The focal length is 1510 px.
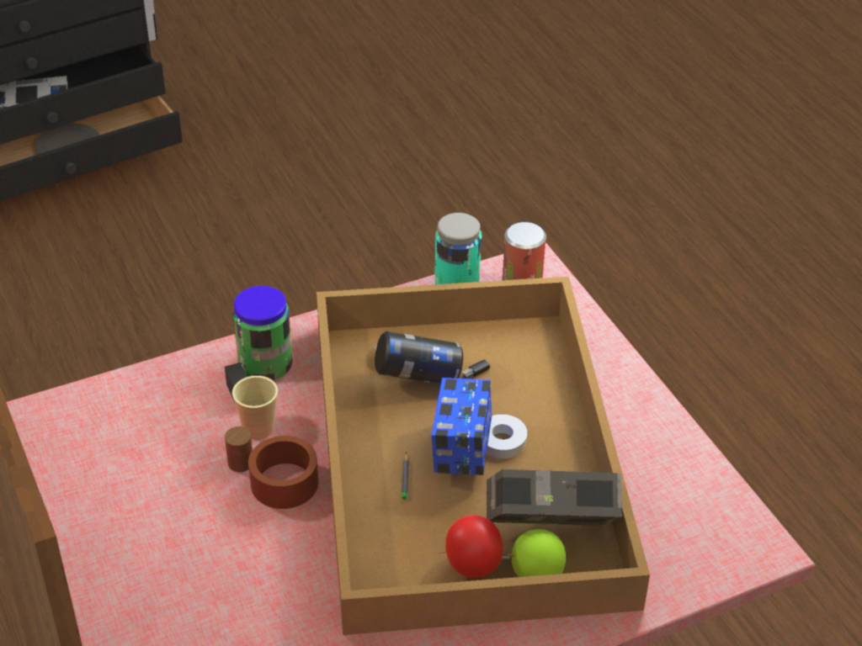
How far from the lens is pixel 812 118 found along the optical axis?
429.3cm

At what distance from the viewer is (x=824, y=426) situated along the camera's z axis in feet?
11.120

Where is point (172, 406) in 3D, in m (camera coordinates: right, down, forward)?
(-0.389, 0.126, 2.281)

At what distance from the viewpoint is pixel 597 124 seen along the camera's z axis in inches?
167.56

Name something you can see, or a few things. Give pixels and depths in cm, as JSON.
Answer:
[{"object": "can", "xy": [417, 357], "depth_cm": 225.5}, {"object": "pencil", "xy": [405, 478], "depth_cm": 216.5}]

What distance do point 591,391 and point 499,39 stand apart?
8.407ft

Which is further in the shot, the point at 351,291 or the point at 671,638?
the point at 671,638

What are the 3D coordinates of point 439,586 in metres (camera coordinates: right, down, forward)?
(0.011, 0.338, 1.940)

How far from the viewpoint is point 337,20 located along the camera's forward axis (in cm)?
465.7

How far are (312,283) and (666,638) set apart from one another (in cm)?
129.7

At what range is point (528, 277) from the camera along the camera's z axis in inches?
95.44

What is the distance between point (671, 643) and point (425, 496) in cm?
100.2

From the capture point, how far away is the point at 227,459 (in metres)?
2.181

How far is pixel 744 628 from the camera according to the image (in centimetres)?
297.4

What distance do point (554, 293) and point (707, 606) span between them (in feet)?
1.975

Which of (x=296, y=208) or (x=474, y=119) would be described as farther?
(x=474, y=119)

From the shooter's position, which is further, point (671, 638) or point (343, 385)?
point (671, 638)

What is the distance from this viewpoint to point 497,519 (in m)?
2.054
